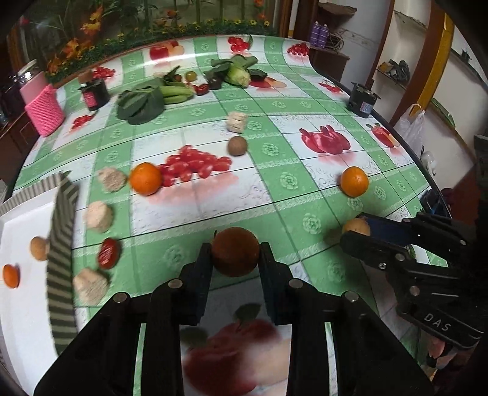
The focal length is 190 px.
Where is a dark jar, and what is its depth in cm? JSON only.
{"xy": [94, 93], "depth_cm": 24.6}
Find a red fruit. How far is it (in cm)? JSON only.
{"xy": [108, 253], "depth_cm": 12.5}
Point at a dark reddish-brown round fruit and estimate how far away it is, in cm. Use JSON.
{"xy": [234, 251], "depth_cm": 10.2}
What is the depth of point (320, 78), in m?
0.410
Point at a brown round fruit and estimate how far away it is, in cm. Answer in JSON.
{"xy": [237, 145], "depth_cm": 19.1}
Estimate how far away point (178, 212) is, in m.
0.165
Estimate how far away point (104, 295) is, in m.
0.116
